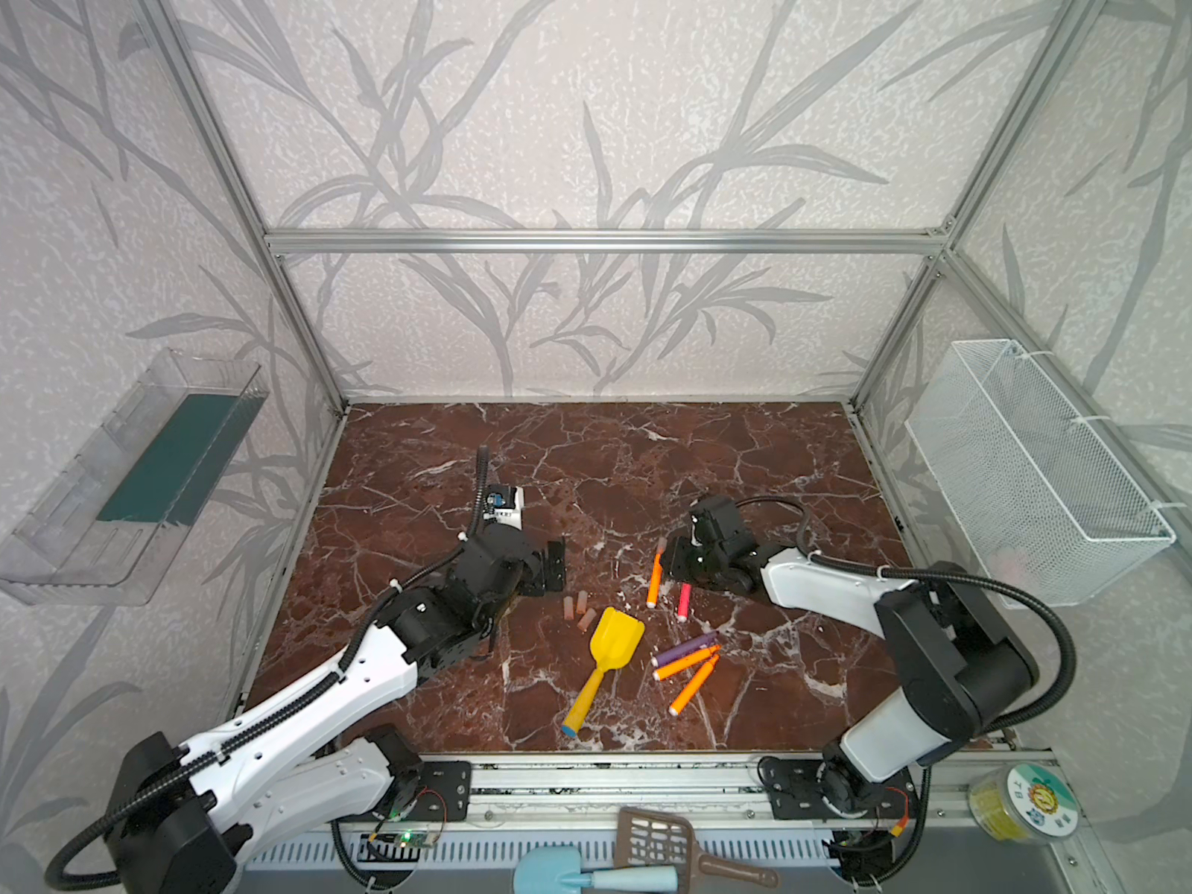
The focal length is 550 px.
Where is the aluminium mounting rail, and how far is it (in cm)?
(504, 789), 76.8 cm
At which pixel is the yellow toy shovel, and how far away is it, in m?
(616, 640), 0.882 m
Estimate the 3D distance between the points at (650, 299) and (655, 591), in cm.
56.3
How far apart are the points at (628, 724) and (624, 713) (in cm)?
1.7
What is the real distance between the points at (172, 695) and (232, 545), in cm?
23.2
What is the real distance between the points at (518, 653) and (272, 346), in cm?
72.4
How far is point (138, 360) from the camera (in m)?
0.72
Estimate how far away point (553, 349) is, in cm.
117.7
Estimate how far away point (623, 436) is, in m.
1.18
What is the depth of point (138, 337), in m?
0.72
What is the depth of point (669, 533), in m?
1.03
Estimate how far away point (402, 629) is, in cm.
53.0
